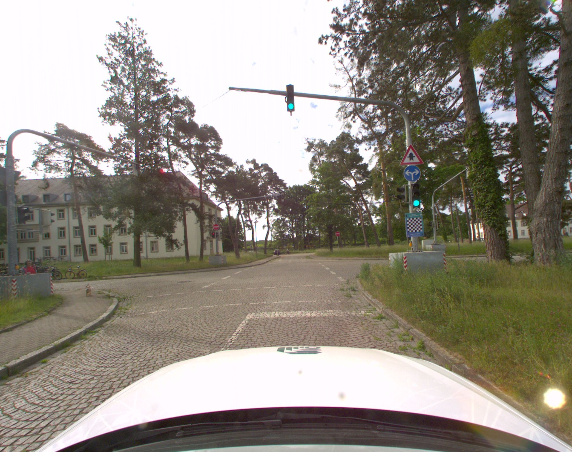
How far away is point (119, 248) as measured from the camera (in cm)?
5126

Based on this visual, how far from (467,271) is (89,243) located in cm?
6142

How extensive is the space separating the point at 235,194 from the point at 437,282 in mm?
25742

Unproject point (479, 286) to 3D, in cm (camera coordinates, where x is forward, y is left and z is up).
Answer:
(634, -481, -148)

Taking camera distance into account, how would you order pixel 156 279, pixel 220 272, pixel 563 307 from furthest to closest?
pixel 220 272
pixel 156 279
pixel 563 307

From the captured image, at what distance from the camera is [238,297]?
28.5ft

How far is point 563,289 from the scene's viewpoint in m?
5.31

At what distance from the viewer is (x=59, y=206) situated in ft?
172

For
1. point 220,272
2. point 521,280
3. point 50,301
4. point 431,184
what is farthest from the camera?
point 431,184

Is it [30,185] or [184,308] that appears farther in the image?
[30,185]

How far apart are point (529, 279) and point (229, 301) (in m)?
7.90

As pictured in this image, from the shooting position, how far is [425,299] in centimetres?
518

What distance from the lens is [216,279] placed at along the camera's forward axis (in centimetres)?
1440

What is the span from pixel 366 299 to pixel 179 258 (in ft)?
129

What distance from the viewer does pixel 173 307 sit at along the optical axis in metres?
7.85

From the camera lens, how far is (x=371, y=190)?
31565mm

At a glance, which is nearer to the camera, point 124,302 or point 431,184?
point 124,302

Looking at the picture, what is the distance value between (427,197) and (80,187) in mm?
50268

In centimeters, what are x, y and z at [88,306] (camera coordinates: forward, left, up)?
(879, 647, -261)

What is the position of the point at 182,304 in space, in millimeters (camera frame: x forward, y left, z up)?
(8209, 3188, -2399)

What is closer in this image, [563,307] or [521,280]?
[563,307]

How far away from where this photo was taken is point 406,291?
19.3 feet

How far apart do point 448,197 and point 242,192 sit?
50660 millimetres
